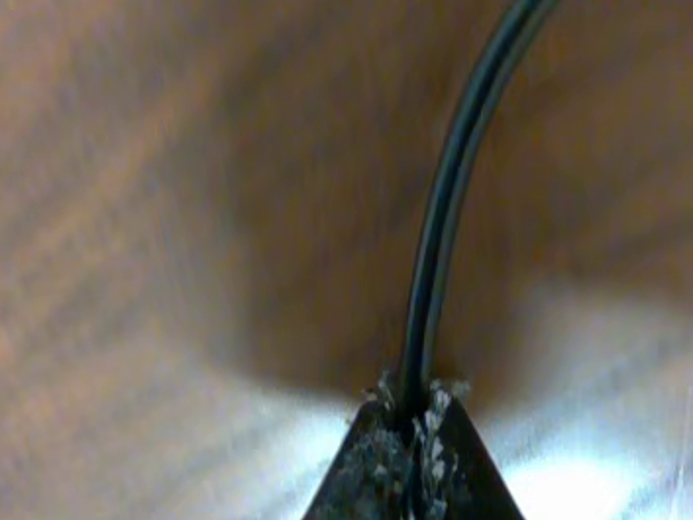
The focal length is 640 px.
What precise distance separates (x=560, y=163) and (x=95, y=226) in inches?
2.79

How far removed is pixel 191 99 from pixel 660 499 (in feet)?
0.30

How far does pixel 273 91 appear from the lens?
0.297 feet

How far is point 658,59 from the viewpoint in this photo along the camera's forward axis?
0.08 meters

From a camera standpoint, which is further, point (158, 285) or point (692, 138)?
point (158, 285)

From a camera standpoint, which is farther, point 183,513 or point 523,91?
point 183,513

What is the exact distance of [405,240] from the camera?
0.09 m

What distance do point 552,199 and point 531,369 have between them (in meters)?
0.03

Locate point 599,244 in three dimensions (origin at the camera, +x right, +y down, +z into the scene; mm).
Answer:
(36, -2, 87)

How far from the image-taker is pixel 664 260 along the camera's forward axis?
0.09 m

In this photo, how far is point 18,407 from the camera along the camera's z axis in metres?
0.12

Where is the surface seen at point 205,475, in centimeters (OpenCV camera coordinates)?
(-2.3, 3.6, 11.1)

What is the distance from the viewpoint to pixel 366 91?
0.289 ft

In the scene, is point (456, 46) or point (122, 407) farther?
point (122, 407)

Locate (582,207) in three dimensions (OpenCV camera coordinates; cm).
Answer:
(3.3, -0.7, 8.6)

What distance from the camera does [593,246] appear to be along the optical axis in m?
0.09

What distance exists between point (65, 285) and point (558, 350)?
0.08 m

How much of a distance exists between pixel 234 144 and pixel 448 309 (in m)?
0.04

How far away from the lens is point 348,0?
8.5cm

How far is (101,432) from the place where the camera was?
0.370 feet

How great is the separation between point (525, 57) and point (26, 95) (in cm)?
7.4
